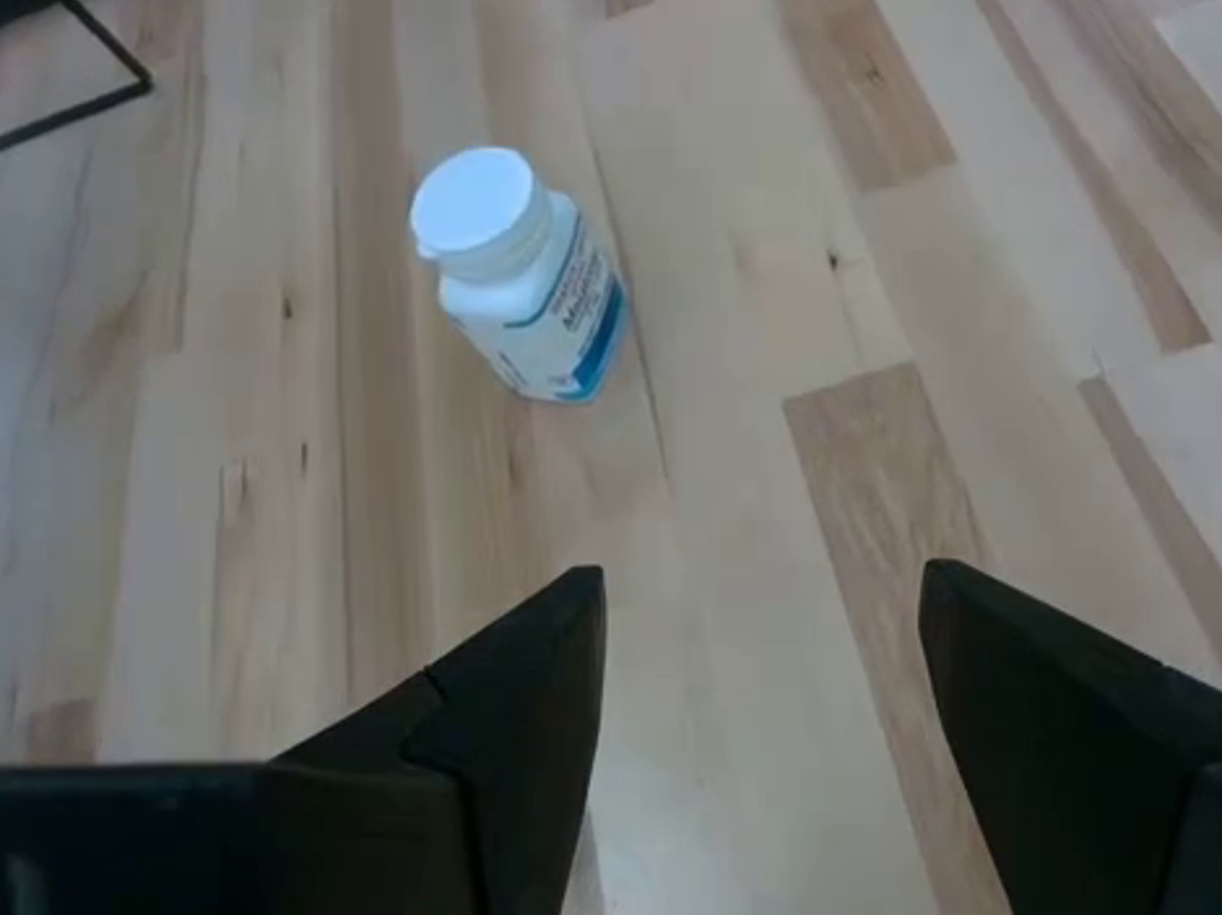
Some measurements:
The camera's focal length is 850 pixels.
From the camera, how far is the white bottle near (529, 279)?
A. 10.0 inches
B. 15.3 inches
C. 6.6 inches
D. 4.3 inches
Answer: A
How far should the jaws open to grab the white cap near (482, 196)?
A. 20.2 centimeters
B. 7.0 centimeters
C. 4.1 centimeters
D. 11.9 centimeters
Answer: C
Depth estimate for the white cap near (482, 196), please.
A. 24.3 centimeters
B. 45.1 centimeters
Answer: A
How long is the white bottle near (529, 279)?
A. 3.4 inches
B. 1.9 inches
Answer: A
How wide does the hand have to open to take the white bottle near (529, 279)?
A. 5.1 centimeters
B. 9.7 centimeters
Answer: A
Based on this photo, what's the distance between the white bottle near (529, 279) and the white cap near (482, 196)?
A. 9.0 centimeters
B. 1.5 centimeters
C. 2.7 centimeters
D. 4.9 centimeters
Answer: C
